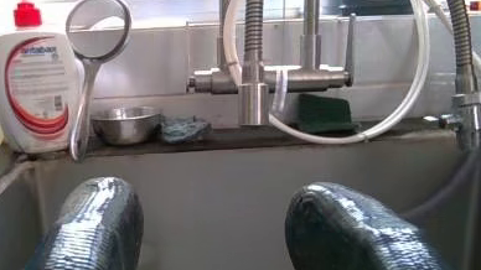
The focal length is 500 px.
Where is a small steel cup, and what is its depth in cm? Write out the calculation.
Position in the image: (124, 125)
Edges: (92, 125), (160, 125)
Span in the image = 160 - 92 = 68 px
Physical span ≈ 7.7 cm
Distance from the camera = focal length × physical span / span in the image = 500 × 7.7 / 68 = 56.6 cm
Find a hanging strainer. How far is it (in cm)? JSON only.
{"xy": [97, 31], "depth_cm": 56.5}
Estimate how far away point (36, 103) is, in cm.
53.6
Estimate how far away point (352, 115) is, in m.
0.61
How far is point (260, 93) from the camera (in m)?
0.39
